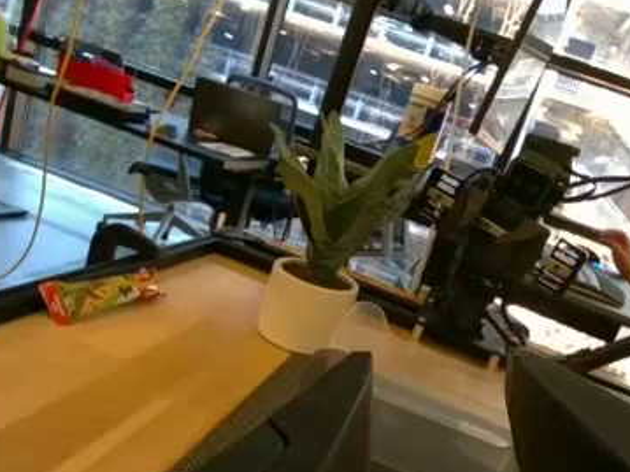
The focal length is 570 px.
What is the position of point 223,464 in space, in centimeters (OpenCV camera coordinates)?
(-1.0, 2.5, 6.3)

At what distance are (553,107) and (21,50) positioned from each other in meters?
2.504

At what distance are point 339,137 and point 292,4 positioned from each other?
2.971m

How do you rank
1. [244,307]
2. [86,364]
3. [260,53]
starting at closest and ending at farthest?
[86,364] → [244,307] → [260,53]

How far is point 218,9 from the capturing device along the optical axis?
3.373 metres

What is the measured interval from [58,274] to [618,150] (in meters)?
3.034

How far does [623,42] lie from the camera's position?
2826mm

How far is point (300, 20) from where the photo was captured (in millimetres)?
3343

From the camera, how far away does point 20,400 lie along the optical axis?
1.294 feet

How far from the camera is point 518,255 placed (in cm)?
57.6

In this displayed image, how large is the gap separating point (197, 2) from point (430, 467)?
345.2 centimetres

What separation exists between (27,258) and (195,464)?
2.586 meters

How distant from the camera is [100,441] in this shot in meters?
0.376

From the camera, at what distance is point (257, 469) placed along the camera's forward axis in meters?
0.061

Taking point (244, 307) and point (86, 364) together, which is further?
point (244, 307)

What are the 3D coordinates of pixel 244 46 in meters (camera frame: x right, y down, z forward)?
(-0.394, -1.090, 3.416)

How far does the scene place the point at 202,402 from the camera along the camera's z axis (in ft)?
1.485

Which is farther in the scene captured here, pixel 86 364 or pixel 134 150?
pixel 134 150

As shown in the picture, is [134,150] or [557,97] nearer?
[557,97]

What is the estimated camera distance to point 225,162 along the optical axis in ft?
7.469

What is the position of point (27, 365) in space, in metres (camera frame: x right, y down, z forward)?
(-0.210, 0.096, 0.435)

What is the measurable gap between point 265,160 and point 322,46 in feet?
4.143

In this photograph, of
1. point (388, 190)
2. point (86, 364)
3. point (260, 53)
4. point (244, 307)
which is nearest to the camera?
point (86, 364)
